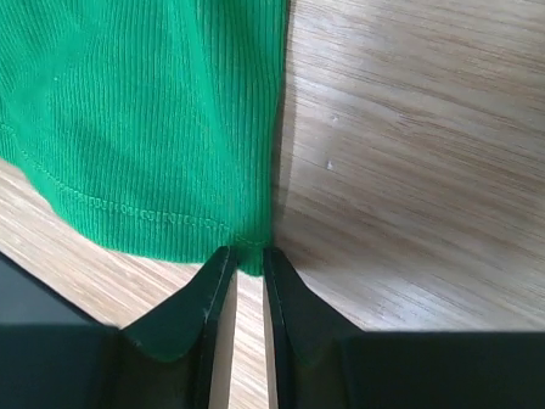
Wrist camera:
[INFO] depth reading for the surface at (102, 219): 15 cm
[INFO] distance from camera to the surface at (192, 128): 13 cm
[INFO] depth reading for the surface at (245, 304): 17 cm
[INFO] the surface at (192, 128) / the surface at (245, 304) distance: 7 cm
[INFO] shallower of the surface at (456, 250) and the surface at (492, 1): The surface at (492, 1)
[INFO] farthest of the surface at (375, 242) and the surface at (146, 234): The surface at (146, 234)
